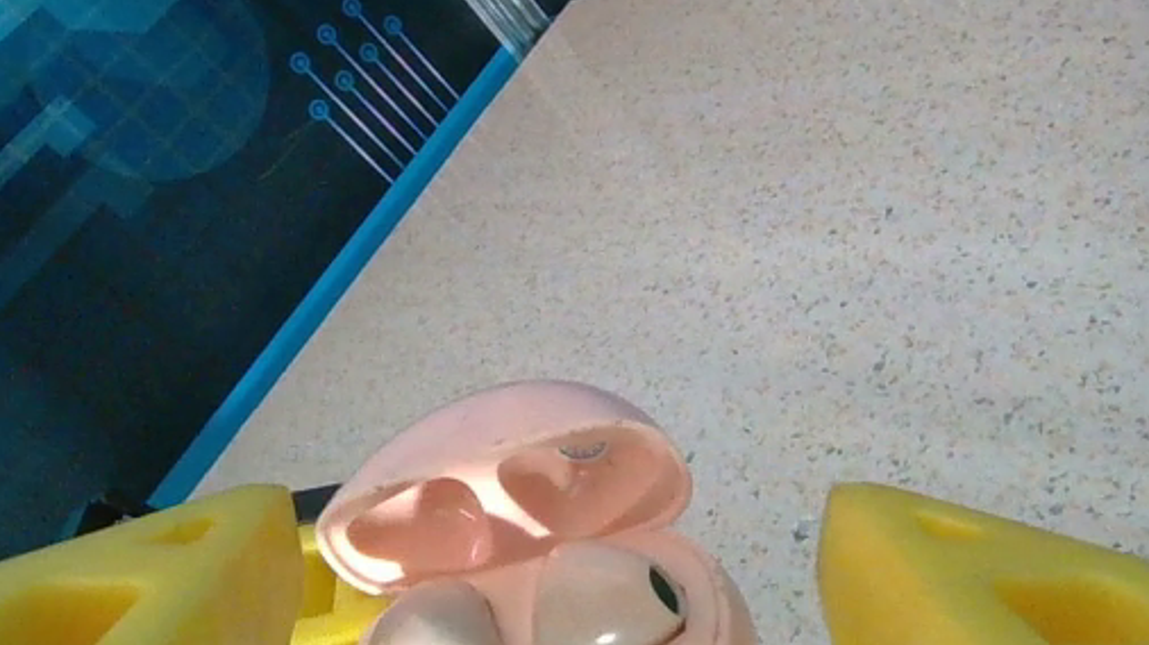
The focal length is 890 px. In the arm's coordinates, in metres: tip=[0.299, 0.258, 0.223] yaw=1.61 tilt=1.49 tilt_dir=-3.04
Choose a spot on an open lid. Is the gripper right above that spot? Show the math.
Open lid: pixel (496, 498)
Spot straight below the gripper: (600, 569)
Gap right in the image ≈ -0.012 m
Gap up in the image ≈ 0.011 m
Image right, in the arm's axes = (cos(yaw), sin(yaw)) = (cos(1.61), sin(1.61)) = (-0.039, 0.999)
Image up, in the arm's axes = (-sin(yaw), cos(yaw)) = (-0.999, -0.039)
Move = gap right × image right + gap up × image up = -0.012 × (-0.039, 0.999) + 0.011 × (-0.999, -0.039) = (-0.011, -0.012) m
New position = tip + move = (0.299, 0.258) + (-0.011, -0.012) = (0.288, 0.246) m
Length of the move = √((-0.011)² + (-0.012)²) = 0.016 m
Lined up (within 0.02 m)? 0.016 < 0.02, so yes
